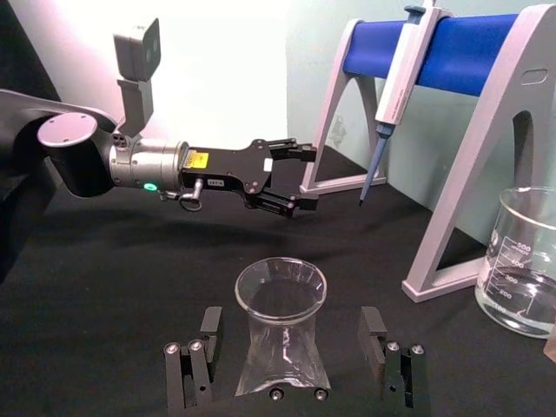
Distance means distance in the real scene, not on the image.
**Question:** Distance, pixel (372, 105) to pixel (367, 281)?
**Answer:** My estimate is 31.0 centimetres.

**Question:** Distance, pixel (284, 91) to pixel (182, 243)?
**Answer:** My estimate is 72.5 centimetres.

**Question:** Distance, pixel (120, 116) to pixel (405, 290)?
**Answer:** My estimate is 90.0 centimetres.

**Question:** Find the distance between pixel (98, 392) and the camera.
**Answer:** About 27.6 centimetres.

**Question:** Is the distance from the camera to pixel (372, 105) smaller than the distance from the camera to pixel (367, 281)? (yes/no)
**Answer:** no

